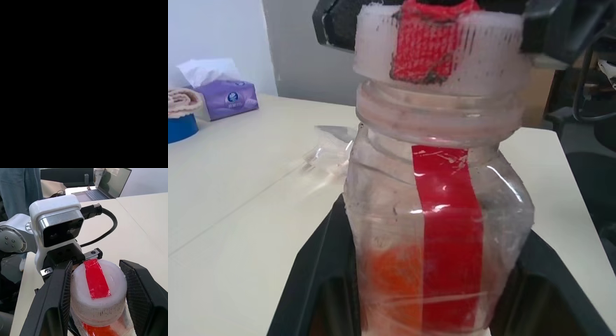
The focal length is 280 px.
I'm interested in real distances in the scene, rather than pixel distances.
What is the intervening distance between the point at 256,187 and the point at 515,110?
0.375 meters

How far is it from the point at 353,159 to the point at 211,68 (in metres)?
0.719

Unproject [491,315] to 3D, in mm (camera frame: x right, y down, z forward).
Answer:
(23, 35, 65)

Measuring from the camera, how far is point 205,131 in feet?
1.802

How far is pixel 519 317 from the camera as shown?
0.203 ft

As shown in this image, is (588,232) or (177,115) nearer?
(588,232)

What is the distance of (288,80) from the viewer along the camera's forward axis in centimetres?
86.5

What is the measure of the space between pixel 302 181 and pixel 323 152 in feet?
0.168

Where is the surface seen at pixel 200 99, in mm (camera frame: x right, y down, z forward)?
(-376, -135, 536)

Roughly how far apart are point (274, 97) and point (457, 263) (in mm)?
846

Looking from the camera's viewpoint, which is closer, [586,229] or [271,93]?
[586,229]

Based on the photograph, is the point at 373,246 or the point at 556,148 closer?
the point at 373,246

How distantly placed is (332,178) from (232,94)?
408mm

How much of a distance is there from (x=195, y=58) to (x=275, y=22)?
0.841 ft

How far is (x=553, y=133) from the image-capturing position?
1.778 ft

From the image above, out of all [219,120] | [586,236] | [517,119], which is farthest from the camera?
[219,120]

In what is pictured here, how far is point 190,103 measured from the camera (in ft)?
1.736

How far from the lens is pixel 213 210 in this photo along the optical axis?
1.069 feet

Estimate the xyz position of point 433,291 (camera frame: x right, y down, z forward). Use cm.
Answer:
(0.9, 2.7, 6.0)

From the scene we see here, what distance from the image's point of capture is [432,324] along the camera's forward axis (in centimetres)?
6.3

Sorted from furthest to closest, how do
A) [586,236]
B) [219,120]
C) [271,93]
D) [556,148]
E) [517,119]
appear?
[271,93] → [219,120] → [556,148] → [586,236] → [517,119]

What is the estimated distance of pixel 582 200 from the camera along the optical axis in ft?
1.134

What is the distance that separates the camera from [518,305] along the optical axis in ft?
0.201
